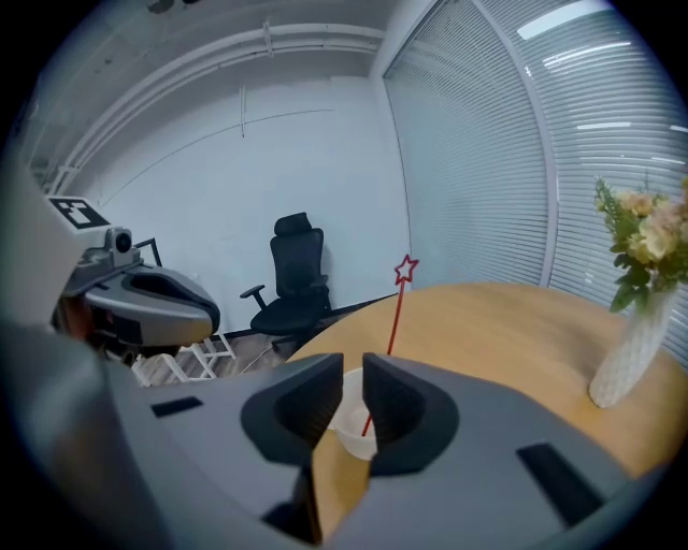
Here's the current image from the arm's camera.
In camera coordinates, the surface at 245,233 has a depth of 1.4 m.
Of the surface at 349,279 and the surface at 290,172, the lower depth value goes to the surface at 290,172.
The estimated distance from the surface at 306,302 to the surface at 349,279 is 0.6 m.
The surface at 306,302 is at a depth of 1.3 m.
The surface at 371,132 sits 1.3 m from the camera.
The distance between the camera and the surface at 260,361 comes out to 1.3 m.
From the lens, the surface at 219,173 is about 1.2 m away.
